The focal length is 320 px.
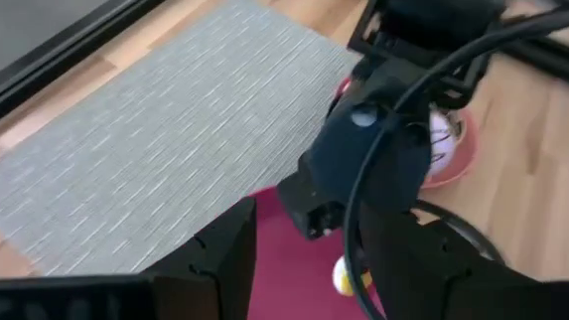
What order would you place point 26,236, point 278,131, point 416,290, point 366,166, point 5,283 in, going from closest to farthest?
point 5,283 < point 416,290 < point 366,166 < point 26,236 < point 278,131

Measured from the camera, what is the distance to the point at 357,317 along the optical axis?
35.3 cm

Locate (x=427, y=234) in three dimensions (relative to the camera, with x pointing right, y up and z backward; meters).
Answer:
(0.036, -0.018, -0.080)

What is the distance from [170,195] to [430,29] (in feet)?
1.089

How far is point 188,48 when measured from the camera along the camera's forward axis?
52.2 cm

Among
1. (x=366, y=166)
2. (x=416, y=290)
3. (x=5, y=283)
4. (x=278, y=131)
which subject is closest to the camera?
(x=5, y=283)

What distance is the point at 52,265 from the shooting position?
1.141ft

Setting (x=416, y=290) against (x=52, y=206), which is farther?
(x=52, y=206)

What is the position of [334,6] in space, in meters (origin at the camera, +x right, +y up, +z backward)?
(0.097, 0.301, -0.626)

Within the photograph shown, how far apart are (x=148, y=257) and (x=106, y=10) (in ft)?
1.406

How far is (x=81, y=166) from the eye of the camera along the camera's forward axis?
40.3cm

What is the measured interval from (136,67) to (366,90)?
424 millimetres

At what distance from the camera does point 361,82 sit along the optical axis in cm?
20.3

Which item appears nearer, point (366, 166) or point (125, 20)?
point (366, 166)

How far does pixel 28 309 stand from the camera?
36mm

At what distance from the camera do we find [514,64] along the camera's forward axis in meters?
0.578

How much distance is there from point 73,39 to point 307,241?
47.0 centimetres

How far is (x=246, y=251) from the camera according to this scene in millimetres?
85

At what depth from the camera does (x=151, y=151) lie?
42.5 centimetres

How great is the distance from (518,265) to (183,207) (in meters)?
0.425

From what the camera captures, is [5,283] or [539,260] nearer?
[5,283]

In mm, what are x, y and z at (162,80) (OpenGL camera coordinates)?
(-185, 119, -483)

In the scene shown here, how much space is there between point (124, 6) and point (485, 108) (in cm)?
62.5
